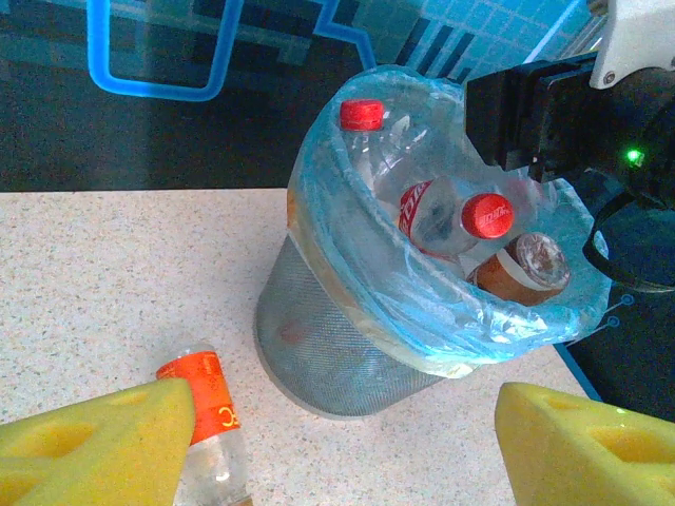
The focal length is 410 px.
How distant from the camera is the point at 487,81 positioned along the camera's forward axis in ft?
0.80

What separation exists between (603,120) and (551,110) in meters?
0.03

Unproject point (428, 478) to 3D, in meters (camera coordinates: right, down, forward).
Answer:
(0.104, 0.257, 0.464)

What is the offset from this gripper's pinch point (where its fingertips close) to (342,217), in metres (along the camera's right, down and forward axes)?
(0.002, -0.057, 0.178)

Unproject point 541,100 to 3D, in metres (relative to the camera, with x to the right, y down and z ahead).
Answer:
(0.108, -0.080, 0.215)

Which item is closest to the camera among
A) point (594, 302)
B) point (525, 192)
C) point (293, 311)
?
point (594, 302)

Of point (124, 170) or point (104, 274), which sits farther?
point (124, 170)

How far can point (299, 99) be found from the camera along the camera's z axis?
20.65 inches

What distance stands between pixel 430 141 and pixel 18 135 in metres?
0.42

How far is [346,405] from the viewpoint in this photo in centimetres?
42.5

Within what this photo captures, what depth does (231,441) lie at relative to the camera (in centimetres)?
35.9

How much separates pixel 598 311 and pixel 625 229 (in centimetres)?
44.1

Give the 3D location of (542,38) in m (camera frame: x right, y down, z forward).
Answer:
(0.309, -0.322, 0.612)

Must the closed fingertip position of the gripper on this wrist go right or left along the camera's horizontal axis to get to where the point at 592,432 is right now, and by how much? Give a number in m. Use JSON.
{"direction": "right", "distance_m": 0.041}

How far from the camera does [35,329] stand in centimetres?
38.8

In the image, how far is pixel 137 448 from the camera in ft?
0.23

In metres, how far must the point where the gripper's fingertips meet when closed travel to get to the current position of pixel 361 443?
0.41

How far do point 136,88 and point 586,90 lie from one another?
1.342ft

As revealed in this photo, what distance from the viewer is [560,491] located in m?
0.07

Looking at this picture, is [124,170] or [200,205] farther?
[200,205]

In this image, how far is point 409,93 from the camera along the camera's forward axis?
0.39m

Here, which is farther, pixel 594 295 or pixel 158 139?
pixel 158 139

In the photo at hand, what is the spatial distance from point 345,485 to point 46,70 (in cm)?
49.7

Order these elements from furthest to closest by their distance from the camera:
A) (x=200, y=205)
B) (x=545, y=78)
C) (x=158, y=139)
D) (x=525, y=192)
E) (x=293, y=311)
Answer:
(x=200, y=205) → (x=158, y=139) → (x=525, y=192) → (x=293, y=311) → (x=545, y=78)

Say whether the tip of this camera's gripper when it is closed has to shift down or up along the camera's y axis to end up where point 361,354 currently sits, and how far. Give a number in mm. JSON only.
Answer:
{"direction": "down", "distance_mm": 50}

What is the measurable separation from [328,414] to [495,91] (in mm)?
359

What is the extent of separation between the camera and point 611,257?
2.144 ft
